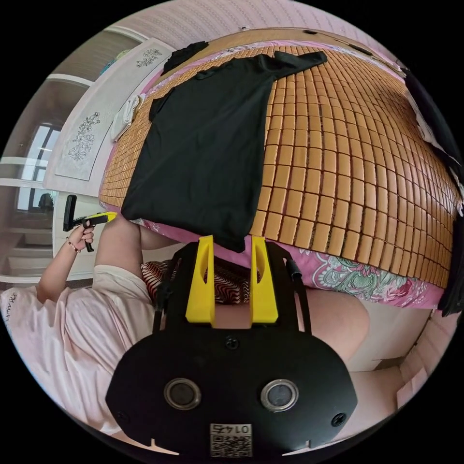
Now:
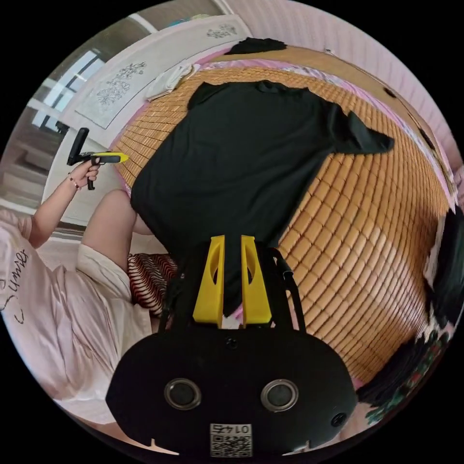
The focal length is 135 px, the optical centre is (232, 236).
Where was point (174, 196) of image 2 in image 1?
[160, 185]
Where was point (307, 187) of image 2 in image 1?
[265, 114]
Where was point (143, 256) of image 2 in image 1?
[156, 263]
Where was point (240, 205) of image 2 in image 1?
[215, 155]
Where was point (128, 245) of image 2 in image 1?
[138, 255]
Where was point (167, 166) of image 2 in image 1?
[148, 169]
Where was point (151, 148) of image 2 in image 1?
[130, 168]
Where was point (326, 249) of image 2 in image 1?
[310, 144]
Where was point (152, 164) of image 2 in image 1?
[136, 176]
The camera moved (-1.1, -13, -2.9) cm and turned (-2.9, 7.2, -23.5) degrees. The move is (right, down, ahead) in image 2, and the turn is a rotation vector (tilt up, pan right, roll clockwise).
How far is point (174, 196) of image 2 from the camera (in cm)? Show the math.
In image 1: (160, 185)
Lens distortion: too large to triangulate
Depth ≈ 32.8 cm
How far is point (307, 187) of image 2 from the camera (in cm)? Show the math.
In image 1: (265, 114)
Lens distortion: too large to triangulate
Depth ≈ 24.4 cm
